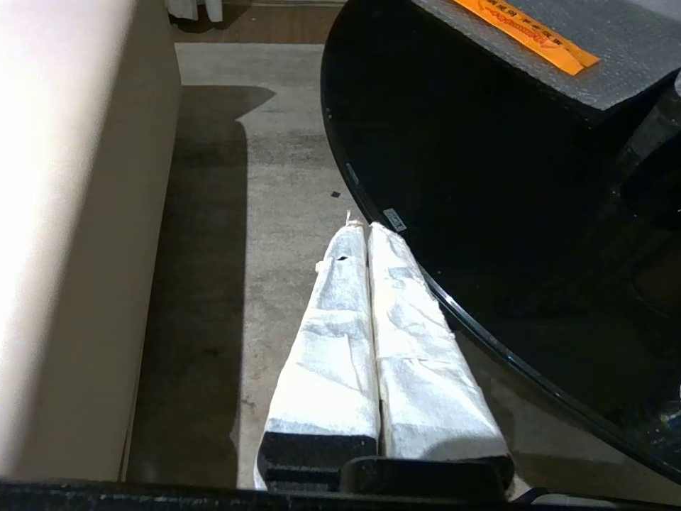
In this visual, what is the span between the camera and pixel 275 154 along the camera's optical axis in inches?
41.72

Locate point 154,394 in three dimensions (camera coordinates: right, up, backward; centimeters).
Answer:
(-30.0, -22.5, -72.1)

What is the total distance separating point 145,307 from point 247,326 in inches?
9.32

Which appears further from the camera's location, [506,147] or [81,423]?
[506,147]

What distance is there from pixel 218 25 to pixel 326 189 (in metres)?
0.728

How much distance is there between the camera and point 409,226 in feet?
1.315

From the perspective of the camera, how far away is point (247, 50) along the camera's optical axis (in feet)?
4.261

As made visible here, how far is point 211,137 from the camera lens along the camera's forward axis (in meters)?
1.076

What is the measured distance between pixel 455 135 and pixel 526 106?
0.108 m

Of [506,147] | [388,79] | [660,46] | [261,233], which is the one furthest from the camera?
[261,233]

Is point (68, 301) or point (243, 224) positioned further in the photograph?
point (243, 224)

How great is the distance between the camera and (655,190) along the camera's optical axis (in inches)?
18.08

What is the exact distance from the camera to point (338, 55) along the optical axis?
1.796 feet

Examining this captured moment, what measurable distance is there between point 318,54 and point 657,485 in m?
1.227

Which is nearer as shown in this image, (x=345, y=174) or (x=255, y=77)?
(x=345, y=174)

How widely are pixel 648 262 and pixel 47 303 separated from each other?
0.501 m

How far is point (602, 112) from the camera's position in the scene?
0.515 meters

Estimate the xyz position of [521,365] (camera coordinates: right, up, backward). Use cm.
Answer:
(13.0, -7.9, -33.3)

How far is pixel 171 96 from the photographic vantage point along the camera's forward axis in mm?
799

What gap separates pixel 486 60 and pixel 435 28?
86 millimetres

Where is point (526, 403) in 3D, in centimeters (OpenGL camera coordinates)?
(30.6, -24.6, -76.6)

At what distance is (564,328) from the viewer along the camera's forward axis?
356 mm

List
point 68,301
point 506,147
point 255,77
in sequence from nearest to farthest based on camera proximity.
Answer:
point 68,301 < point 506,147 < point 255,77
